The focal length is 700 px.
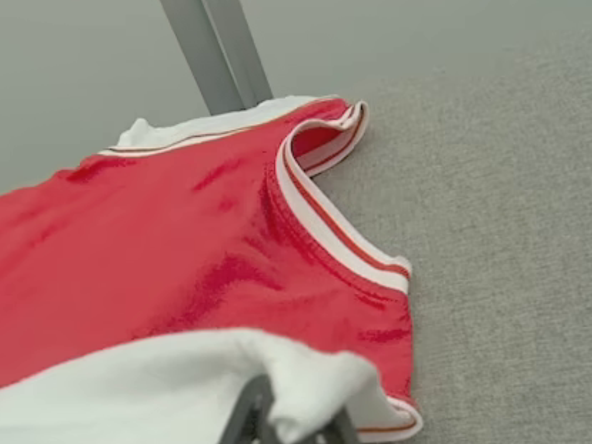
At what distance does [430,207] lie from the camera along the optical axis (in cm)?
31.1

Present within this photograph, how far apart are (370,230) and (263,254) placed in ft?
0.165

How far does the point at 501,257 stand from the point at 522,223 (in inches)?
0.82

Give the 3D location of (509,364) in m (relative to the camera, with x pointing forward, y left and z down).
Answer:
(0.231, -0.070, 0.047)

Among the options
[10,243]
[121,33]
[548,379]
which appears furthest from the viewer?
[121,33]

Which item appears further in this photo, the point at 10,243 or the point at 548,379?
the point at 10,243

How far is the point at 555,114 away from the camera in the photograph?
13.57 inches

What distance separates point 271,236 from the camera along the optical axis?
1.003ft

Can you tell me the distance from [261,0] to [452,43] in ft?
0.631

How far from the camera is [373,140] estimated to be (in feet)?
1.238

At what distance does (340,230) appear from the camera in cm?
29.3

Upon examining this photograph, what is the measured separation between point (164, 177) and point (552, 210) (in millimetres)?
214

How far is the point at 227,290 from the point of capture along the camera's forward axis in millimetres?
276

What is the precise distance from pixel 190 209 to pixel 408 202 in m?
0.107

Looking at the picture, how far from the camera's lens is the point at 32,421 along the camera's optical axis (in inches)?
5.05

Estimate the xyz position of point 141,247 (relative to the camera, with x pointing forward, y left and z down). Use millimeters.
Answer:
(342, 75, 13)

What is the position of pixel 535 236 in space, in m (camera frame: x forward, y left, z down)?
(0.277, -0.092, 0.006)

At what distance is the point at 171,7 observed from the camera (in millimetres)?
742

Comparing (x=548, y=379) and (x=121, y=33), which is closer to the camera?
(x=548, y=379)

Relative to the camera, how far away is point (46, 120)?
0.817 m

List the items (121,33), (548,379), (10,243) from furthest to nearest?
(121,33), (10,243), (548,379)

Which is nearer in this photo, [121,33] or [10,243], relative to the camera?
[10,243]

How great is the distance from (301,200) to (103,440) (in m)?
0.198
